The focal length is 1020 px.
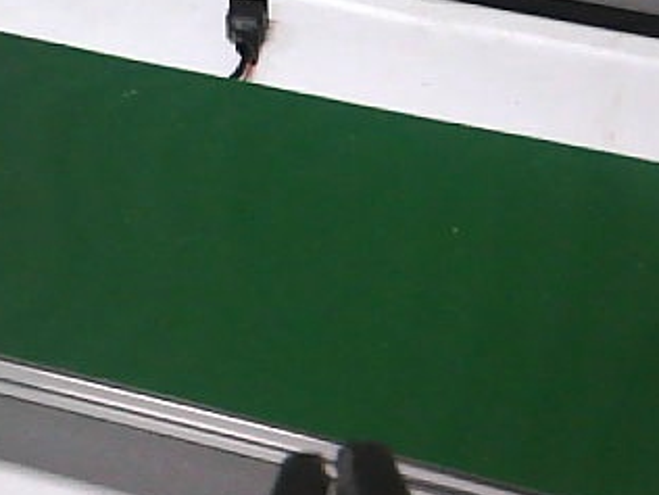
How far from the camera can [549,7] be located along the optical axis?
1.830 feet

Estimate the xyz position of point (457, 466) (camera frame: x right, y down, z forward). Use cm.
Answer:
(3.8, 6.5, 30.3)

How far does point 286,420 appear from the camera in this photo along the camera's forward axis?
31.3cm

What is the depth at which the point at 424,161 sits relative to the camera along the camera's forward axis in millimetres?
384

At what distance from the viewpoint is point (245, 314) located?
13.32 inches

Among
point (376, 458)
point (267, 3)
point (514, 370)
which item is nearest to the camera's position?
point (376, 458)

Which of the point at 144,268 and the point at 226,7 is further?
the point at 226,7

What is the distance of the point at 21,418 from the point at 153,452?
0.154 ft

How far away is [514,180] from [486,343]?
0.243ft

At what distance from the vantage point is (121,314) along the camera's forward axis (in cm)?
33.7

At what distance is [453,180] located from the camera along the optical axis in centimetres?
37.8

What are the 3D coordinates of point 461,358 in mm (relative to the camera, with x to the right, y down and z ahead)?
(42, 35, 328)

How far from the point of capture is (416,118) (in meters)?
0.398

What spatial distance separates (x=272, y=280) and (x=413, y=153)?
0.080 metres

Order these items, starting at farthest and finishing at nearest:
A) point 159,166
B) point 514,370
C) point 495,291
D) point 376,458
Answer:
1. point 159,166
2. point 495,291
3. point 514,370
4. point 376,458

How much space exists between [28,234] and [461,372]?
0.157 m

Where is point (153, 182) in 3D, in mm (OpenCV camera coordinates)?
(-64, -24, 376)

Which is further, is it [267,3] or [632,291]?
[267,3]

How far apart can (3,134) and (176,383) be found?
0.133 meters

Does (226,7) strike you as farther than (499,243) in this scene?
Yes

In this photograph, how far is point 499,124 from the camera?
49.9 cm

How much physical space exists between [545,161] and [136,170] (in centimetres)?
15.2

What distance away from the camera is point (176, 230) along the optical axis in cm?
36.1
